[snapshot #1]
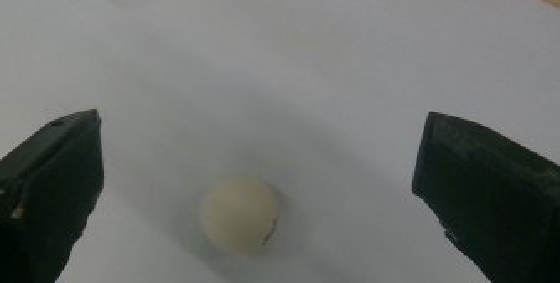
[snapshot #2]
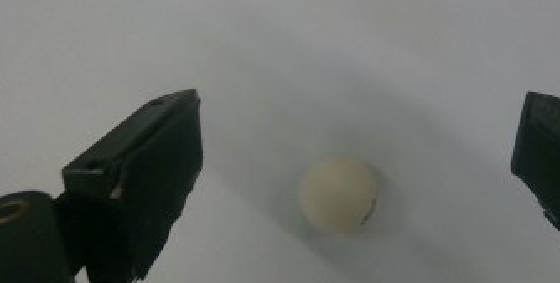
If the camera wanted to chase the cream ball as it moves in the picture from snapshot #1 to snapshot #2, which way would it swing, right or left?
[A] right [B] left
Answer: [A] right
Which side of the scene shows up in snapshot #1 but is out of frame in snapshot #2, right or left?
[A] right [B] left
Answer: [A] right
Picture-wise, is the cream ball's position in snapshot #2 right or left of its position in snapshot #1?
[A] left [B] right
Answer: [B] right
